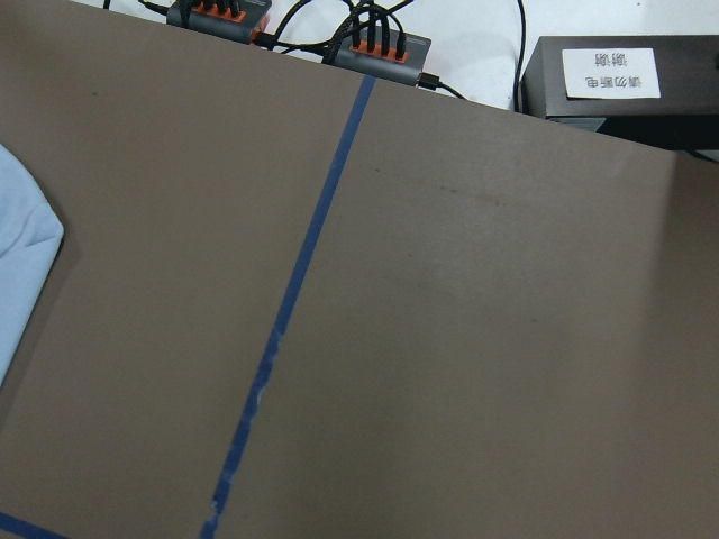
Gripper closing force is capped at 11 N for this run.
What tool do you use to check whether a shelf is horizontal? A spirit level
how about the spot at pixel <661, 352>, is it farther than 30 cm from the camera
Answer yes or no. yes
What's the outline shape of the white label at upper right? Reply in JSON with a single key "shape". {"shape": "rectangle"}
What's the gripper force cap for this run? 11 N
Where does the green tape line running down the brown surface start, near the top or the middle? The tape is blue, not green, and it starts near the top edge of the brown surface.
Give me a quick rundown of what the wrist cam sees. A mostly bare brown surface is marked with strips of tape, and a light blue piece of what looks like fabric pokes in at the left. Along the top edge there are two dark multi-port devices with black cables plugged in, plus a dark box with a printed Chinese label at upper right.
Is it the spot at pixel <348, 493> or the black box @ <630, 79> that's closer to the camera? spot at pixel <348, 493>
